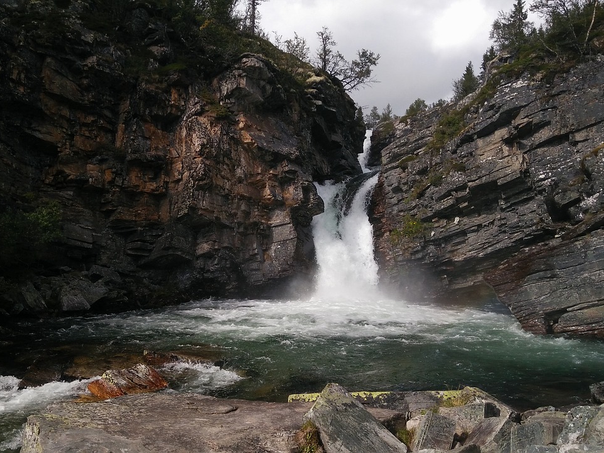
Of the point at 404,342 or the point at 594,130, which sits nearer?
the point at 404,342

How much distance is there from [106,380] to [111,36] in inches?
1005

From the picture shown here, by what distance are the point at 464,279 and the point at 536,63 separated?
41.1 ft

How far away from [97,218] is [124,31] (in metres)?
14.1

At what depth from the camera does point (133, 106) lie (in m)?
26.6

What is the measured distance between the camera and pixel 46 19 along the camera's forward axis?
24057 mm

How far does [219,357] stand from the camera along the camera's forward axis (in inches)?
508

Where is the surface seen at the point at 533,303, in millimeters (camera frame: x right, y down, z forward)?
(9624, 3233, 17843)

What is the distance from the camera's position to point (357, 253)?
2953cm

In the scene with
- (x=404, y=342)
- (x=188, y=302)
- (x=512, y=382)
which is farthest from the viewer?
(x=188, y=302)

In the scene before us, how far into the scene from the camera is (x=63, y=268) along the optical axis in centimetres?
2157

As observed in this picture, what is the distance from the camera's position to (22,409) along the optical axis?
8.37 meters

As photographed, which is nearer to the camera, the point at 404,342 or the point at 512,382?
the point at 512,382

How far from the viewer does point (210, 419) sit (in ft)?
20.8

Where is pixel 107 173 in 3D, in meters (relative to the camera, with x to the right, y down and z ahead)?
(-12.56, -3.40, 24.96)

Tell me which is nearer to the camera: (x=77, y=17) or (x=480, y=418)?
(x=480, y=418)

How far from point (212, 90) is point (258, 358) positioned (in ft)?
70.2

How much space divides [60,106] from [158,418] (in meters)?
24.7

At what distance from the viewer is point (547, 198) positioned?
795 inches

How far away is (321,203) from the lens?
30.4 m

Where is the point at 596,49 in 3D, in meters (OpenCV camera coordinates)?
(14.89, -9.03, 21.97)

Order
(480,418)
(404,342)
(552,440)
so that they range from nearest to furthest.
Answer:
(552,440), (480,418), (404,342)

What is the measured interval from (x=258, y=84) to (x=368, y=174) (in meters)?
11.9
